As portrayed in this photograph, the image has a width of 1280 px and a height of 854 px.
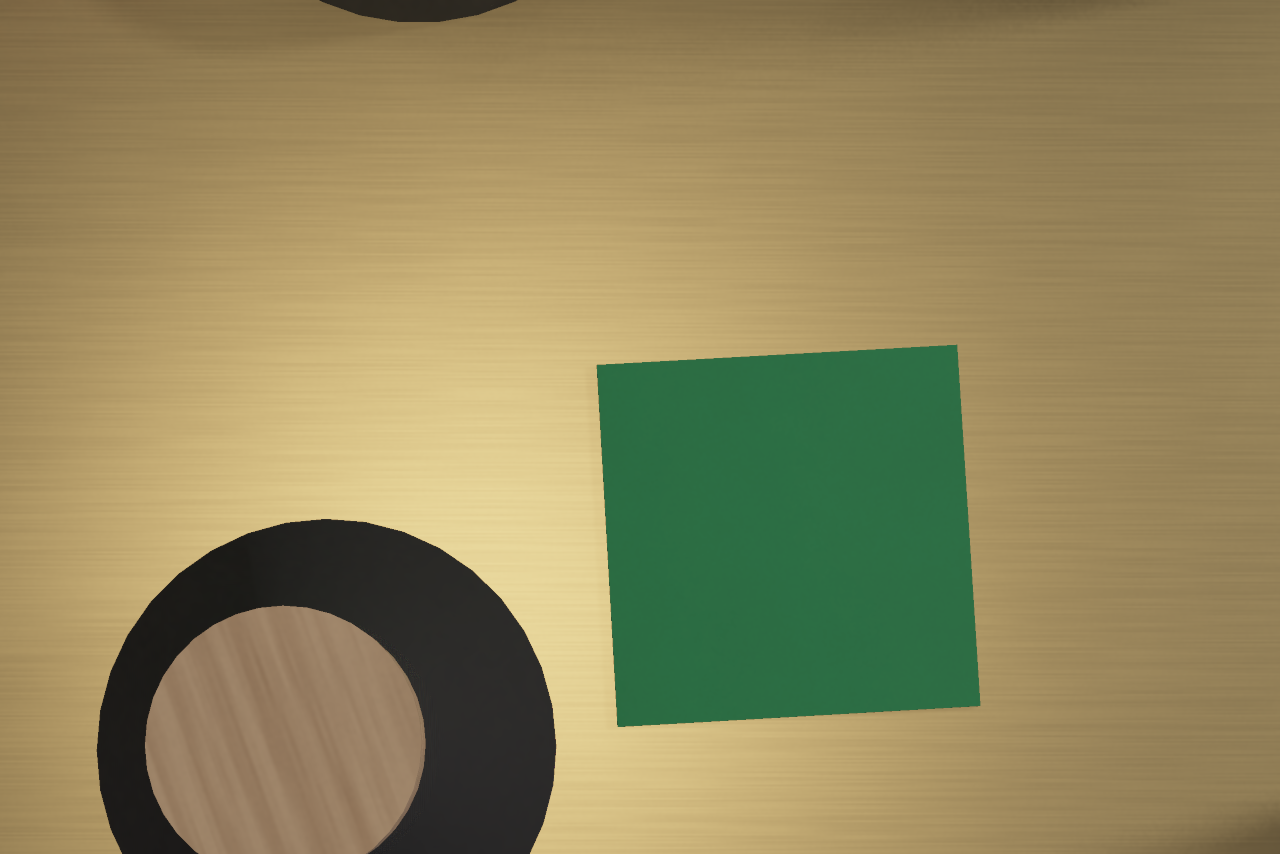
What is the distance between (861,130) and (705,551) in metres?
0.07

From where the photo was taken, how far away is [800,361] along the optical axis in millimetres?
693

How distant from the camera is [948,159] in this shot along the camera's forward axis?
0.70 meters

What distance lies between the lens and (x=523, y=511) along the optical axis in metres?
0.69

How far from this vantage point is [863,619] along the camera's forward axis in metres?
0.69

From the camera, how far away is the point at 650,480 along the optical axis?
0.69 meters

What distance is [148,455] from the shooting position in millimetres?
691

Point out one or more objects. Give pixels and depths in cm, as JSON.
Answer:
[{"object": "tile", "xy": [787, 535], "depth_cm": 69.0}]

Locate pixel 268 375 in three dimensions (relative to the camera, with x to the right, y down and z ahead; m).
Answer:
(-0.061, -0.008, 0.692)

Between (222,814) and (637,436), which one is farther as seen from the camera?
(637,436)

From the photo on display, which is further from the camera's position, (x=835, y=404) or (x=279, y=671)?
(x=835, y=404)

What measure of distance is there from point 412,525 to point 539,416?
0.03 meters

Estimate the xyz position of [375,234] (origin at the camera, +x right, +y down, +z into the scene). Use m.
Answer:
(-0.044, -0.032, 0.695)

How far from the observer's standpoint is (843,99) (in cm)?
69.8

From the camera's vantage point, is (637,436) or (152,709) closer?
(152,709)

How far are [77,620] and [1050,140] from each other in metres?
0.18

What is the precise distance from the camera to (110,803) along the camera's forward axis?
0.55 m

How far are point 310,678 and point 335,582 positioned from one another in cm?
6.8
